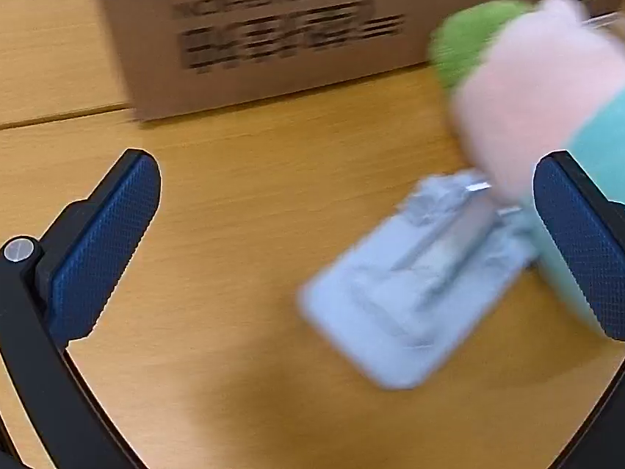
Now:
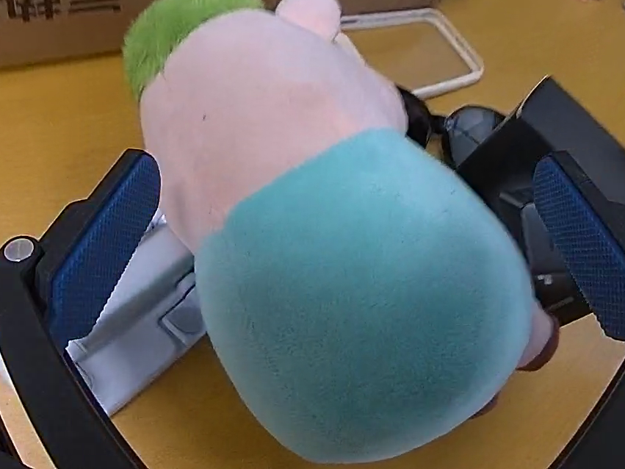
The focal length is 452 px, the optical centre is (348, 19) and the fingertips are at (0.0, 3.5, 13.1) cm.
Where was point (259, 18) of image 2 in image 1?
[544, 15]
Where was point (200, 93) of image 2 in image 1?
[523, 72]
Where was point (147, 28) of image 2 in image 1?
[455, 35]
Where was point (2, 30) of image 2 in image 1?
[300, 59]
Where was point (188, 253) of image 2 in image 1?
[497, 210]
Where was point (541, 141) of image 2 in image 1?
out of view
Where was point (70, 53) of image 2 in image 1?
[351, 76]
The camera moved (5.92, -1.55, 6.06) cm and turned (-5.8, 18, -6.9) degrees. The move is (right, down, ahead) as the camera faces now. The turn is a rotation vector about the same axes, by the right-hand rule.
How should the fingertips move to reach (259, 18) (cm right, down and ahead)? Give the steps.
In image 1: (544, 15)
Lens distortion: too large to triangulate
Estimated depth ≈ 14.8 cm
Right of the camera = (x - centre x) * depth / focal length = (259 - 348) * 14.8 / 452 = -2.9 cm
Down from the camera = (y - centre y) * depth / focal length = (18 - 19) * 14.8 / 452 = 0.0 cm
Offset = (right, down, depth) - fingertips = (-2.9, 0.0, 14.8) - (0.0, 3.5, 13.1) = (-2.9, -3.5, 1.7) cm
Would the fingertips close on that exact spot? no
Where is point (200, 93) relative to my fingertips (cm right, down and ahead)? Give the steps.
In image 1: (523, 72)
Lens distortion: too large to triangulate
Estimated depth ≈ 12.8 cm
Right of the camera ≈ -4.4 cm
Down from the camera ≈ 2.2 cm
Offset = (right, down, depth) - fingertips = (-4.4, 2.2, 12.8) - (0.0, 3.5, 13.1) = (-4.4, -1.3, -0.3) cm
Would the fingertips close on that exact spot? maybe
